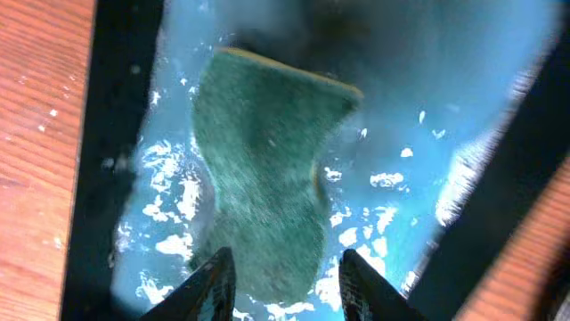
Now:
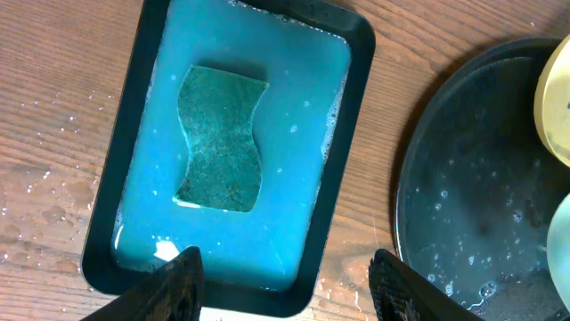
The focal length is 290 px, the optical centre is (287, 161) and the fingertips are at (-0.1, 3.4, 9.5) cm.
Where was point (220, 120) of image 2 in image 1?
[260, 164]
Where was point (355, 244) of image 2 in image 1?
out of view
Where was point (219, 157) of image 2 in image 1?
[256, 225]
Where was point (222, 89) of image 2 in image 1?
[269, 106]
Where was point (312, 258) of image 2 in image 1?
out of view
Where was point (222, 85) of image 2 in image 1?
[269, 97]
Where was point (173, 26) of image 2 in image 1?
out of view
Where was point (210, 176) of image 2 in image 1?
[242, 249]
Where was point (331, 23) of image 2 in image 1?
out of view
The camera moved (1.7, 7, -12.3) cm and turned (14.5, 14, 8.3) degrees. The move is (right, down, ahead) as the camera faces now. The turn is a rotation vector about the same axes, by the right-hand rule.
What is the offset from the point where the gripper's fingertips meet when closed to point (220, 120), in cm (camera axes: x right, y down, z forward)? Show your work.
In image 1: (260, 164)
Lens distortion: small
Without the rotation = (260, 164) rotated by (-14.5, -14, -8.3) degrees = (189, 251)
Parallax in y = 251 - 120 = 131 px
Pixels from centre = 251 - 161 = 90 px
Depth = (focal length * move down - pixels from centre * move ahead) / parallax = (290 * 7 - 90 * (-12.3)) / 131 = (2030 - (-1107)) / 131 = 3137 / 131 = 23.9 cm
Right of the camera = (x - centre x) * depth / focal length = (220 - 287) * 23.9 / 290 = -5.5 cm
Down from the camera = (y - centre y) * depth / focal length = (120 - 161) * 23.9 / 290 = -3.4 cm
From the fingertips = (right, down, depth) - fingertips = (-5.5, -3.4, 23.9) - (-0.1, 3.4, 9.5) = (-5.4, -6.8, 14.4) cm
Between the fingers? no
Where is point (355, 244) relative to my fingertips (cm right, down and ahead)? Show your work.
In image 1: out of view, so can't triangulate
Estimated depth ≈ 30.1 cm
Right of the camera = (x - centre x) * depth / focal length = (355 - 287) * 30.1 / 290 = 7.1 cm
Down from the camera = (y - centre y) * depth / focal length = (244 - 161) * 30.1 / 290 = 8.6 cm
From the fingertips = (right, down, depth) - fingertips = (7.1, 8.6, 30.1) - (-0.1, 3.4, 9.5) = (7.2, 5.2, 20.6) cm
Between the fingers? no
